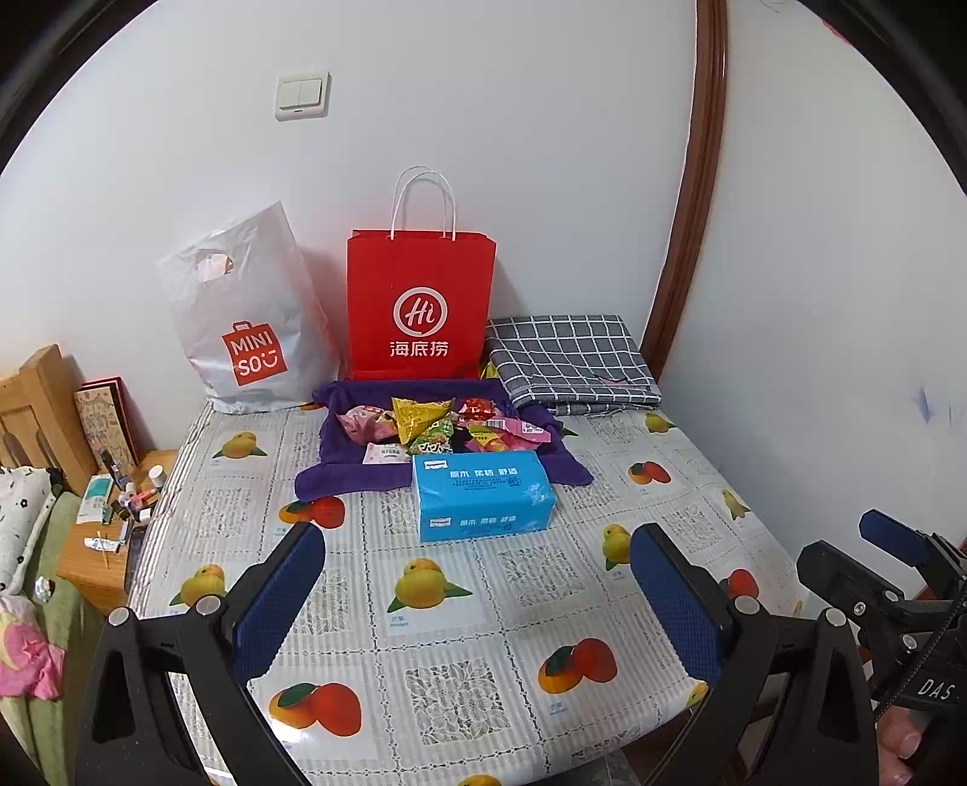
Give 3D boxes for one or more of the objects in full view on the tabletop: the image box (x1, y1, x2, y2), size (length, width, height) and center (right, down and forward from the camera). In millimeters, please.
blue tissue pack: [412, 451, 556, 542], [154, 82, 59], [-4, 122, 420] mm

